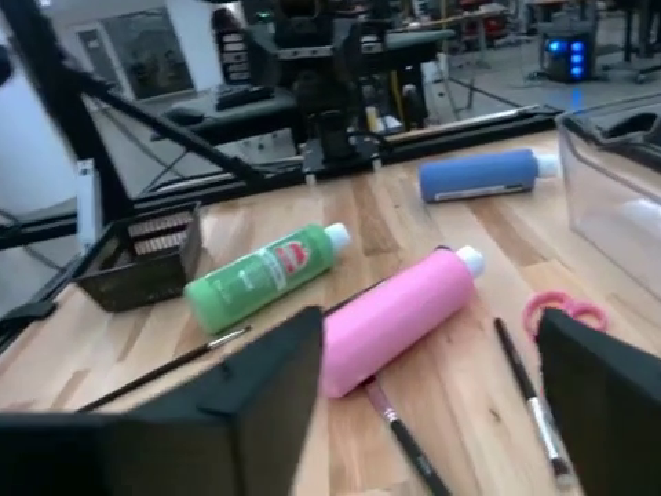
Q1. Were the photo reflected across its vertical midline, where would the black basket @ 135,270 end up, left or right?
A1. right

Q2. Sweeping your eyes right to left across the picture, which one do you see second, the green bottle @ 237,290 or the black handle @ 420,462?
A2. the green bottle

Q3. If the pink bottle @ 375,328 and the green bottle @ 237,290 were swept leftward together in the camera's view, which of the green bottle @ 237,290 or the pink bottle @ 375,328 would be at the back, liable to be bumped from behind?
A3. the pink bottle

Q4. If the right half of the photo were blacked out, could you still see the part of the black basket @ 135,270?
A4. yes

